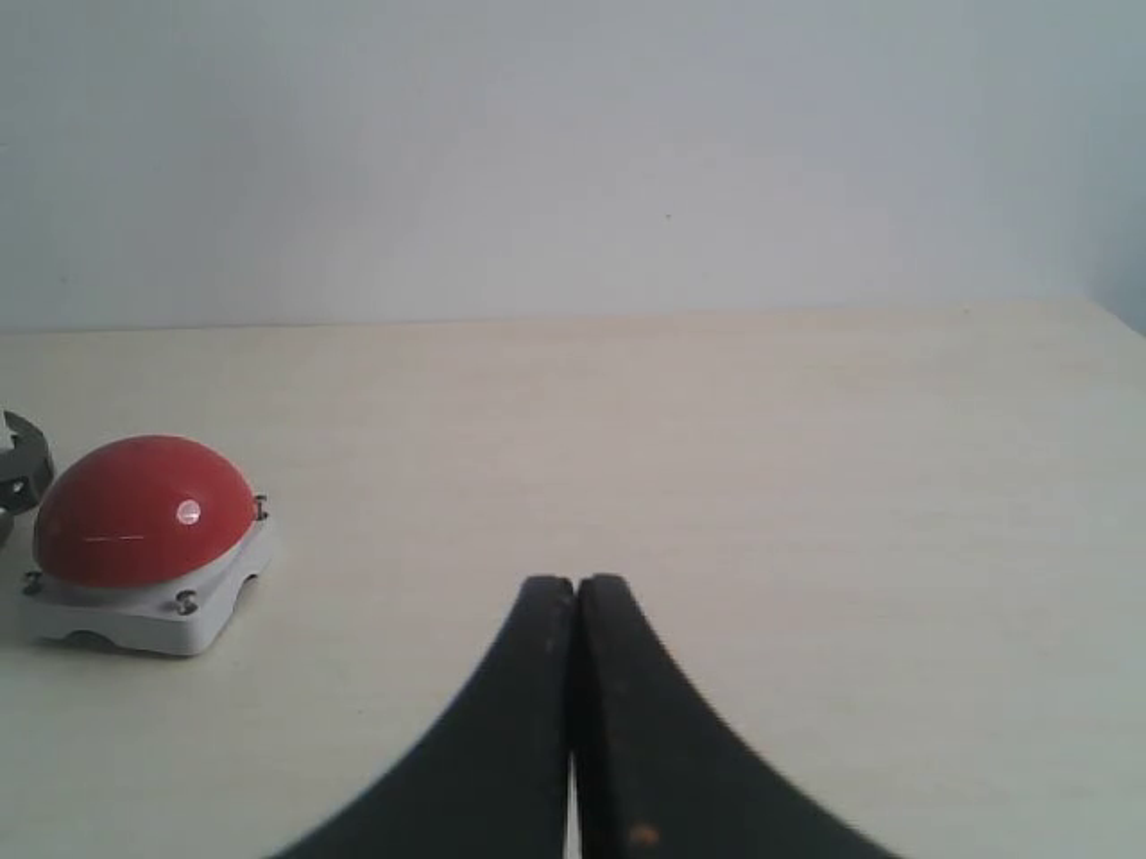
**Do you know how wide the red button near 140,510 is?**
4.1 in.

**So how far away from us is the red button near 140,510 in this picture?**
15.0 in.

